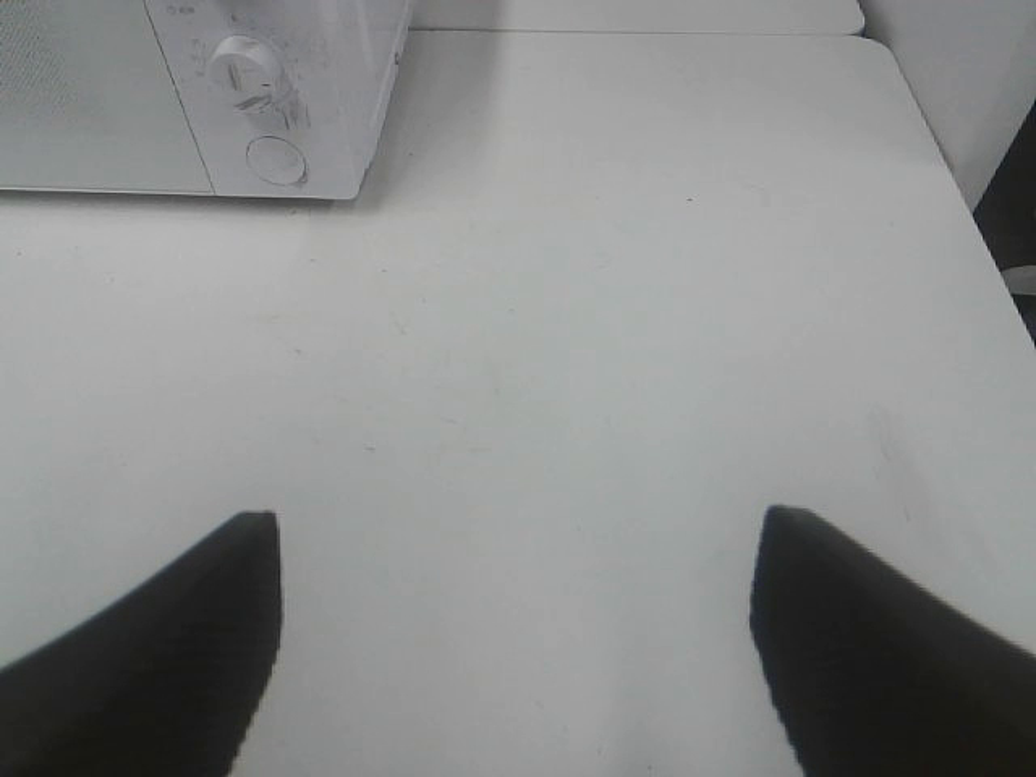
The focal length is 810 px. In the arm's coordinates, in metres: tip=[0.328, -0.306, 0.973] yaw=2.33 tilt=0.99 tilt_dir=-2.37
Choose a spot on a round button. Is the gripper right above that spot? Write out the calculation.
Round button: pixel (275, 157)
Going straight down, the gripper lands: below the picture
Gap right in the picture: about -0.145 m
Gap up in the picture: about 0.347 m
Picture right, in the arm's axes = (cos(yaw), sin(yaw)) = (cos(2.33), sin(2.33)) = (-0.688, 0.725)
Picture up, in the arm's axes = (-sin(yaw), cos(yaw)) = (-0.725, -0.688)
Move = gap right * picture right + gap up * picture up = -0.145 * (-0.688, 0.725) + 0.347 * (-0.725, -0.688) = (-0.152, -0.344) m
Target = tip + move = (0.328, -0.306) + (-0.152, -0.344) = (0.176, -0.650) m
Length of the move = sqrt((-0.152)^2 + (-0.344)^2) = 0.376 m
Lined up (within 0.02 m)? 0.376 >= 0.02, so no
